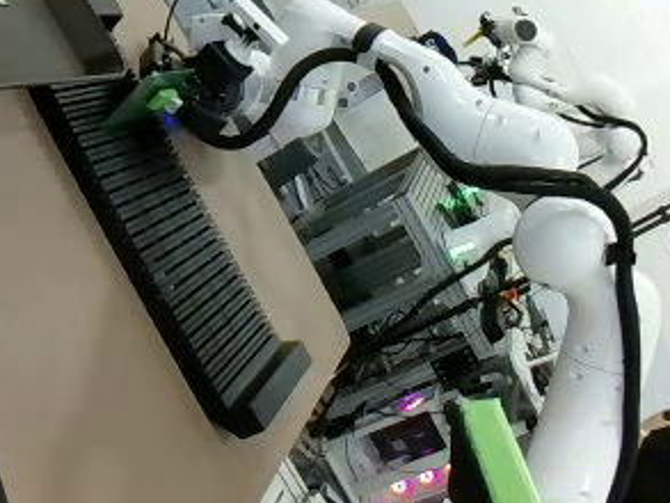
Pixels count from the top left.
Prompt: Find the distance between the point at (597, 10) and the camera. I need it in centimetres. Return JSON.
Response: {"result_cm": 394.7}

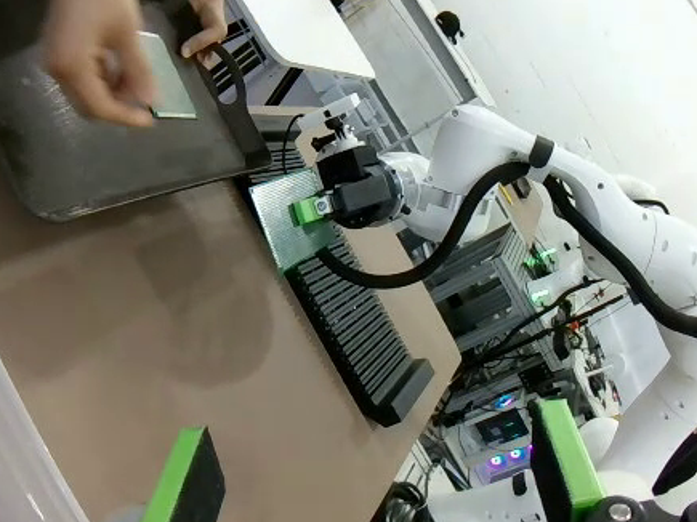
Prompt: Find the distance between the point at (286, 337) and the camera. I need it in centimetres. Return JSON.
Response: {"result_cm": 72.4}

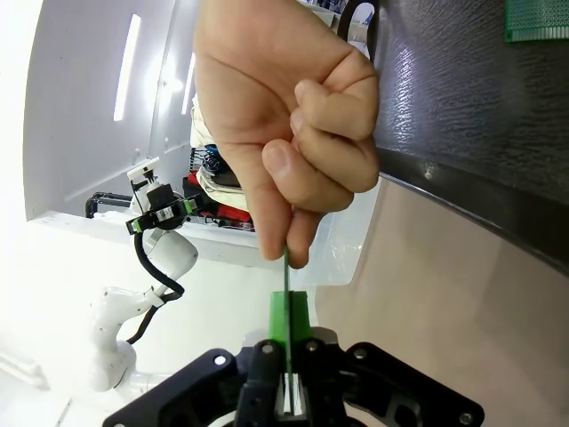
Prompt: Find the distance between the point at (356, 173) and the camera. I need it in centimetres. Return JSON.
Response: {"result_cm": 15.6}

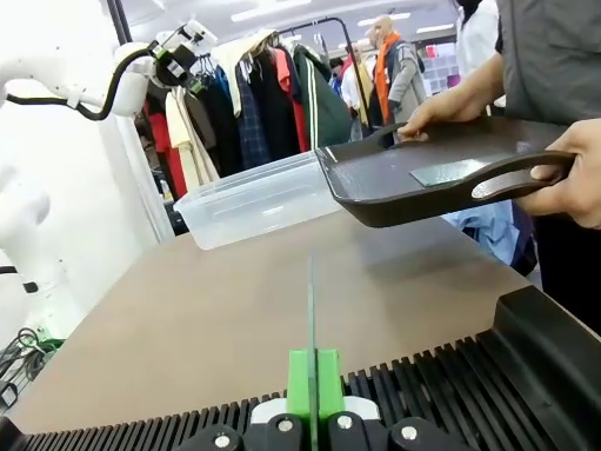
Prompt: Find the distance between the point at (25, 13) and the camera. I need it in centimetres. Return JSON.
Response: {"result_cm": 162.7}

